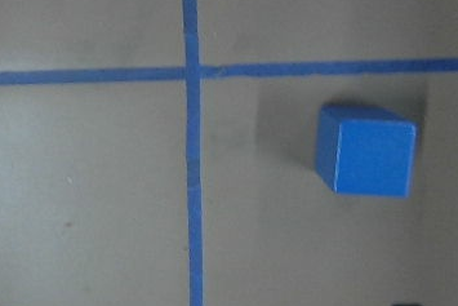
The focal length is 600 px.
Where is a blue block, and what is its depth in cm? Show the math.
Position in the image: (367, 143)
Edges: (316, 147), (413, 154)
Size in pixels = √((413 - 316)² + (154 - 147)²) = 97 px
True size ≈ 6.4 cm
Depth = focal length · true size / size in pixels = 600 · 6.4 / 97 = 39.6 cm
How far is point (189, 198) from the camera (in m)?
0.441
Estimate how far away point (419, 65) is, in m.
0.424
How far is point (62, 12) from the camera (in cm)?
41.6
